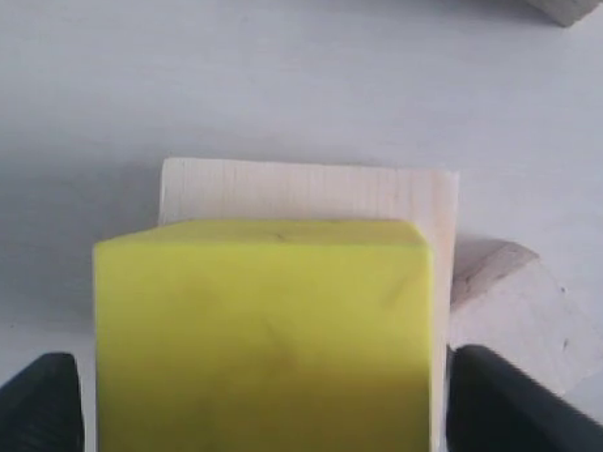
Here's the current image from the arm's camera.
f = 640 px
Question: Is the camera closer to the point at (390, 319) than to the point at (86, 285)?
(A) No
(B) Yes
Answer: (B) Yes

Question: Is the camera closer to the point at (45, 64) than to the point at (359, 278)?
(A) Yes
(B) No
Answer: (B) No

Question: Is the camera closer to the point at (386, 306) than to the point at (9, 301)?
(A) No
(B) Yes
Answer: (B) Yes

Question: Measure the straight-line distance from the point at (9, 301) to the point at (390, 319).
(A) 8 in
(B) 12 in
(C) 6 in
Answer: (A) 8 in

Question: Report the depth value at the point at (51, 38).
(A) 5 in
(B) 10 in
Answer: (B) 10 in

